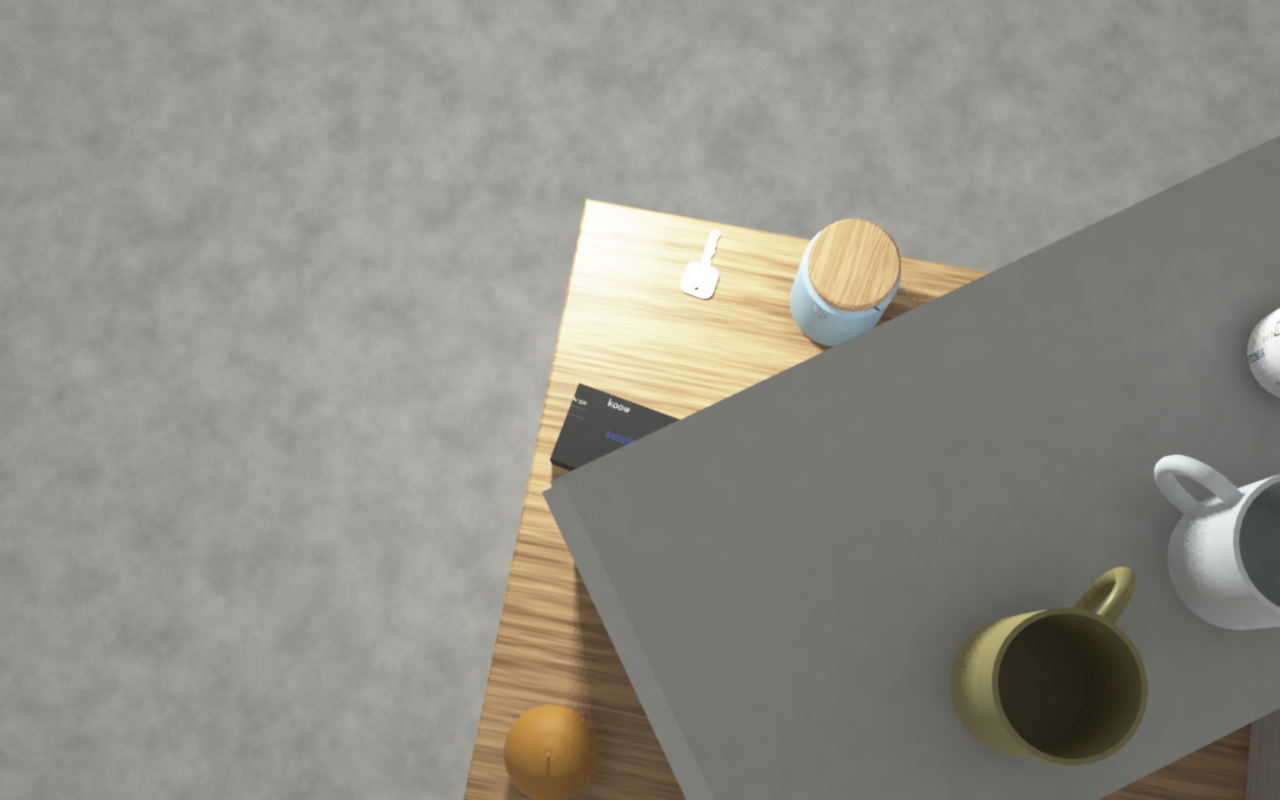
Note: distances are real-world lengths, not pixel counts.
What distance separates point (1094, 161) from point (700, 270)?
1.094 metres

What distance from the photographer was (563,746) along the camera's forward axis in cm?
119.9

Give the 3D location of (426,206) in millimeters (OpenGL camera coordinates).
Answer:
(-299, 271, -2216)

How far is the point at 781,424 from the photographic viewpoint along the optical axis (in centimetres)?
89.1

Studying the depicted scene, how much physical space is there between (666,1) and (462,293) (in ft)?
1.695

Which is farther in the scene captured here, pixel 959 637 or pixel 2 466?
pixel 2 466

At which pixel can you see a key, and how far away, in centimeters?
(702,273), 133.1 centimeters

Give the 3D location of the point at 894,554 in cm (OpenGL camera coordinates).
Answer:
(14.1, -8.6, -87.7)

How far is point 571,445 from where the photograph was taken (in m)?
1.280

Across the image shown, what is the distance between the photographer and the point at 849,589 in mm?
874

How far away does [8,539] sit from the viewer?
84.00 inches

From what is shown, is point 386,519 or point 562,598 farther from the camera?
point 386,519

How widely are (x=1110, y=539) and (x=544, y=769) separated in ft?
1.651

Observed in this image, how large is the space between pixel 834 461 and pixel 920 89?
1468mm

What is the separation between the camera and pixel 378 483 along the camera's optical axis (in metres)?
2.146

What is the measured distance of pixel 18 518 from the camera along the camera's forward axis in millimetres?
2139

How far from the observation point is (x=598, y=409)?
128.5 cm

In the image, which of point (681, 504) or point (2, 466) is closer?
point (681, 504)
